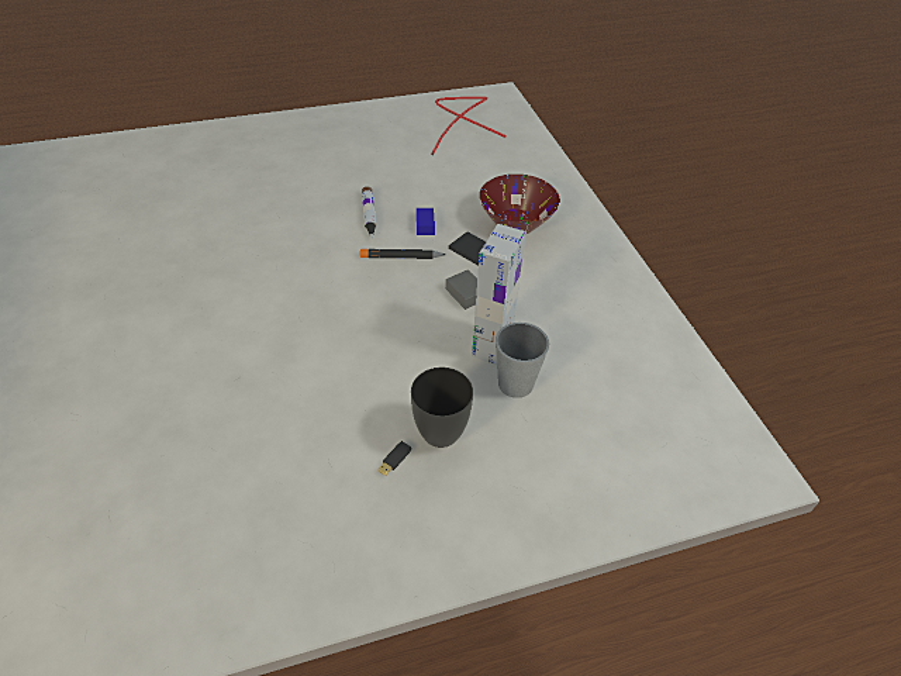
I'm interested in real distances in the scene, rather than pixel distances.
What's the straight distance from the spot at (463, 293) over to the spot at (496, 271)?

18 cm.

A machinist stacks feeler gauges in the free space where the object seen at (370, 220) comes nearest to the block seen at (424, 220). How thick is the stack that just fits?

6 cm.

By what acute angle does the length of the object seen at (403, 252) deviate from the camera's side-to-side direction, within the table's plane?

0 deg.

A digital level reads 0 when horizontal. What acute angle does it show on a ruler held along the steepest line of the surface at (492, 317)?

90 deg.

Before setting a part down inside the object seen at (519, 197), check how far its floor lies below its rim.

5 cm.

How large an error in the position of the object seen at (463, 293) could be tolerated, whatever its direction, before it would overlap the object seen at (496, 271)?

5 cm.

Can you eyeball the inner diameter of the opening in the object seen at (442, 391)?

7 cm.

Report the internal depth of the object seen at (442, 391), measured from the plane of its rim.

8 cm.

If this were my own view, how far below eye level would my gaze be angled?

48 deg.

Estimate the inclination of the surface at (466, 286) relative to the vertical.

89 deg.

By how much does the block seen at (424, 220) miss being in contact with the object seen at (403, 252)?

5 cm.

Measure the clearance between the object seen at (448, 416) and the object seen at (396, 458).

2 cm.

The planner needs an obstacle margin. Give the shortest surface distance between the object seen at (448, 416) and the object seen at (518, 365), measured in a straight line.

6 cm.

